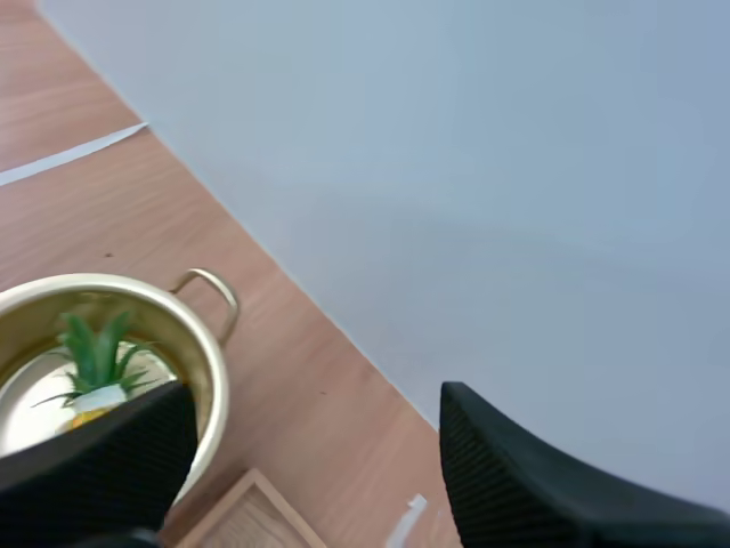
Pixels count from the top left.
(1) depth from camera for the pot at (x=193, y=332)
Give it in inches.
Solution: 12.0 inches
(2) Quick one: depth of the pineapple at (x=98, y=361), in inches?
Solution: 11.9 inches
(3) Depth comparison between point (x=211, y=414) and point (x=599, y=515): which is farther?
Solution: point (x=211, y=414)
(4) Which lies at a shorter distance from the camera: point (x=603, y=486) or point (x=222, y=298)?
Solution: point (x=603, y=486)
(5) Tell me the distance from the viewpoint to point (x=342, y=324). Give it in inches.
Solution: 17.2 inches
